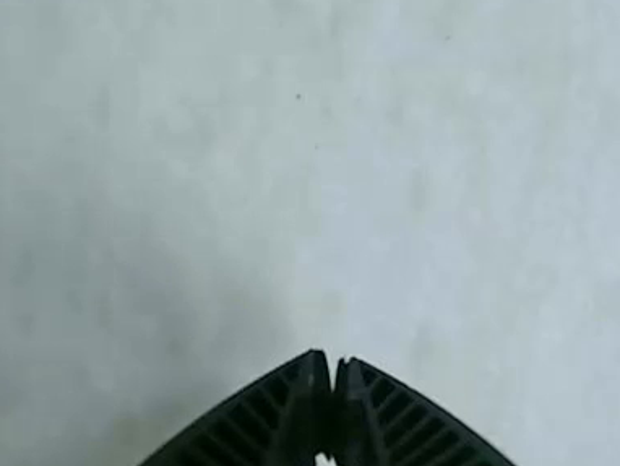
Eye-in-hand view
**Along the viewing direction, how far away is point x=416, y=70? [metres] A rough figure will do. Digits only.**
0.17

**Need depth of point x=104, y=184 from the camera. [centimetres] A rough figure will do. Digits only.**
15

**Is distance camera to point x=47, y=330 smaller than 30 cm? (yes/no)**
yes

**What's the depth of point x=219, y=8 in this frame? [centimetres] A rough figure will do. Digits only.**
16

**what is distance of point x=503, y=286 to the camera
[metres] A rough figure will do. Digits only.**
0.18

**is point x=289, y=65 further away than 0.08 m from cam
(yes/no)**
yes

